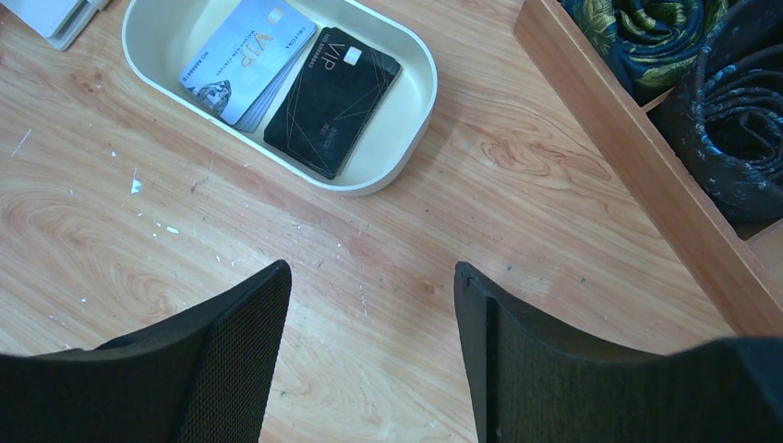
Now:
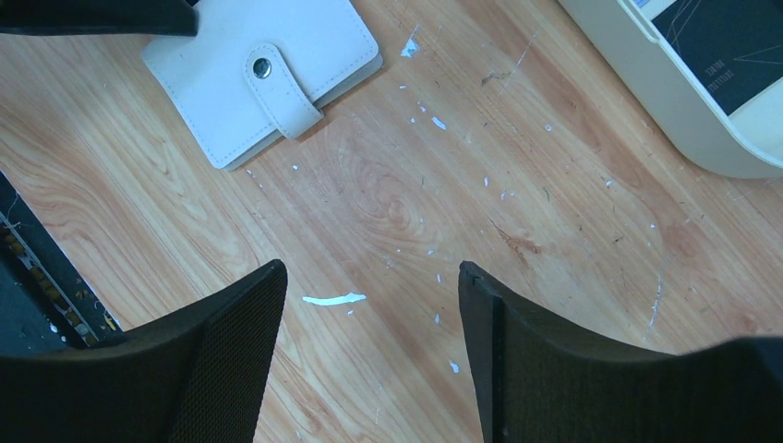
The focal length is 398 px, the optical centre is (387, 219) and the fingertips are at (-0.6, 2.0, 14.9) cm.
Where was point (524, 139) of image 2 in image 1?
[233, 219]
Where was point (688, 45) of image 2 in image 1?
[302, 121]
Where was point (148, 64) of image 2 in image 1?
out of view
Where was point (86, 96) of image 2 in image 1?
out of view
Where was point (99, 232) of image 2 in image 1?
out of view
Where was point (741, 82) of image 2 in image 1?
[344, 132]
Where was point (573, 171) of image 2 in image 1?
[273, 228]
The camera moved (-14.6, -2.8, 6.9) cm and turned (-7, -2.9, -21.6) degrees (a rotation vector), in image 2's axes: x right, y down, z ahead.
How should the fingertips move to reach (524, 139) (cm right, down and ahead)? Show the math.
Same point in image 1: (233, 219)
Lens distortion: small
With the camera's turn undone = (233, 219) rotated by (7, 2.9, 21.6) degrees = (273, 119)
Disparity in x = 273 - 524 = -251 px
Pixels from centre = 273 - 387 = -114 px
Depth = (focal length × move right - pixels from centre × move ahead) / disparity = (398 × (-14.6) - (-114) × 6.9) / (-251) = (-5810.8 - (-786.6)) / (-251) = -5024.2 / (-251) = 20.0 cm
Right of the camera = (x - centre x) × depth / focal length = (524 - 387) × 20.0 / 398 = 6.9 cm
Down from the camera = (y - centre y) × depth / focal length = (139 - 219) × 20.0 / 398 = -4.0 cm
Offset = (right, down, depth) - fingertips = (6.9, -4.0, 20.0) - (-0.6, 2.0, 14.9) = (7.5, -6.0, 5.1) cm
If I closed now, would that point be between the fingertips? no
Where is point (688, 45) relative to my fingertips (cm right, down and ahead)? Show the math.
Same point in image 1: (302, 121)
Lens distortion: small
With the camera's turn undone = (302, 121) rotated by (7, 2.9, 21.6) degrees = (372, 48)
Disparity in x = 372 - 688 = -316 px
Pixels from centre = 372 - 387 = -15 px
Depth = (focal length × move right - pixels from centre × move ahead) / disparity = (398 × (-14.6) - (-15) × 6.9) / (-316) = (-5810.8 - (-103.5)) / (-316) = -5707.3 / (-316) = 18.1 cm
Right of the camera ≈ 13.9 cm
Down from the camera ≈ -8.0 cm
Offset = (right, down, depth) - fingertips = (13.9, -8.0, 18.1) - (-0.6, 2.0, 14.9) = (14.5, -10.0, 3.2) cm
If I closed now, would that point be between the fingertips? no
